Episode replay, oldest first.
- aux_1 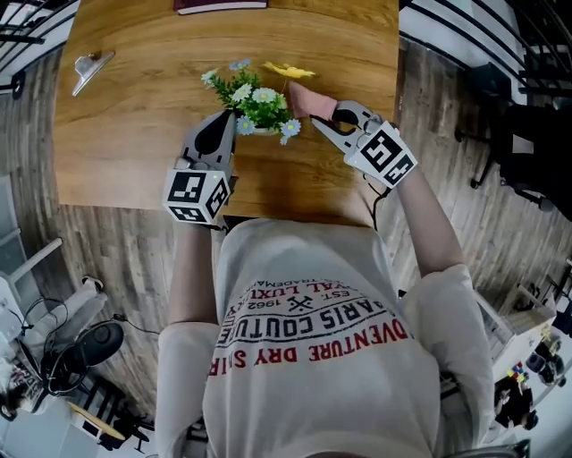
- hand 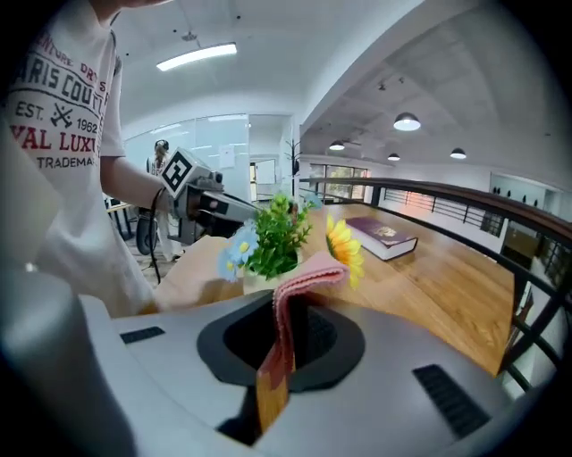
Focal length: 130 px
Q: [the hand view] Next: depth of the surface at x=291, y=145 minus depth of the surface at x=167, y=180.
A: About 2.35 m further away.
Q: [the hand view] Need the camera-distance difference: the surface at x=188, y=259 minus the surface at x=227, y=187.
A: -2.37 m, approximately.
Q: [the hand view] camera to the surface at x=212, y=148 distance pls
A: Around 2.36 m.
